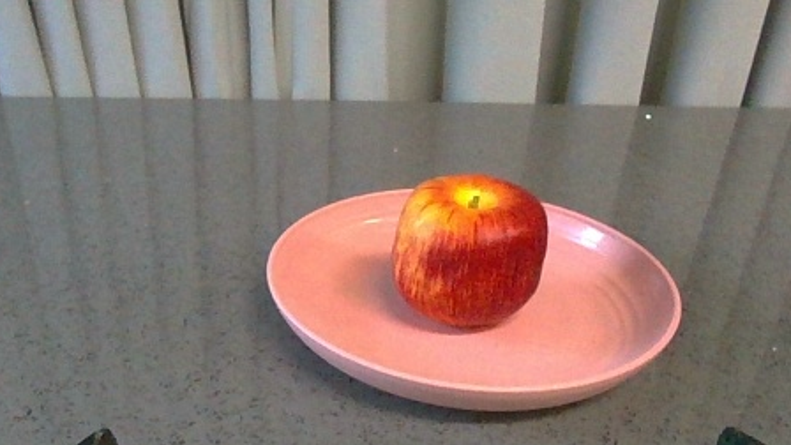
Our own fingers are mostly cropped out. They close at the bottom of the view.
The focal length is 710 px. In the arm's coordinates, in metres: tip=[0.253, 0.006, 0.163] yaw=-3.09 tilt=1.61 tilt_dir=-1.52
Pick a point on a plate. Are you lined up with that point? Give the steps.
Plate: at (610, 334)
Spot straight below the gripper: below the image
Error right in the image ≈ 0.121 m
Error up in the image ≈ 0.201 m
Image right, in the arm's axes = (cos(yaw), sin(yaw)) = (cos(-3.09), sin(-3.09)) = (-0.999, -0.052)
Image up, in the arm's axes = (-sin(yaw), cos(yaw)) = (0.052, -0.999)
Move = error right × image right + error up × image up = 0.121 × (-0.999, -0.052) + 0.201 × (0.052, -0.999) = (-0.110, -0.207) m
New position = tip + move = (0.253, 0.006) + (-0.110, -0.207) = (0.143, -0.201) m
Length of the move = √((-0.110)² + (-0.207)²) = 0.234 m
Lined up (within 0.02 m)? 0.234 ≥ 0.02, so no
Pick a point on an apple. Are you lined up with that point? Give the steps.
Apple: at (470, 249)
Spot straight below the gripper: below the image
Error right in the image ≈ 0.048 m
Error up in the image ≈ 0.192 m
Image right, in the arm's axes = (cos(yaw), sin(yaw)) = (cos(-3.09), sin(-3.09)) = (-0.999, -0.052)
Image up, in the arm's axes = (-sin(yaw), cos(yaw)) = (0.052, -0.999)
Move = error right × image right + error up × image up = 0.048 × (-0.999, -0.052) + 0.192 × (0.052, -0.999) = (-0.038, -0.194) m
New position = tip + move = (0.253, 0.006) + (-0.038, -0.194) = (0.215, -0.188) m
Length of the move = √((-0.038)² + (-0.194)²) = 0.198 m
Lined up (within 0.02 m)? 0.198 ≥ 0.02, so no
